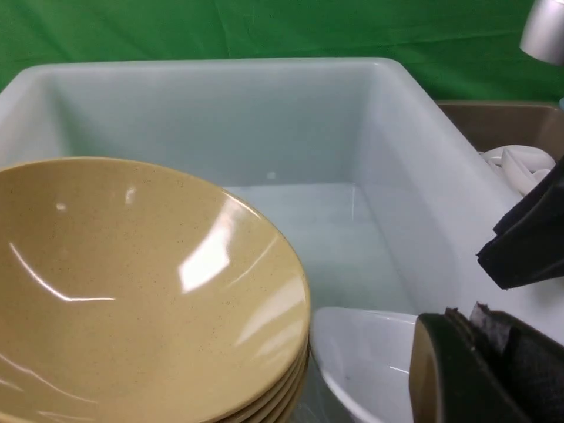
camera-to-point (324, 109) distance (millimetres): 625
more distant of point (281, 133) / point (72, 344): point (281, 133)
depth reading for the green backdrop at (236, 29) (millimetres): 609
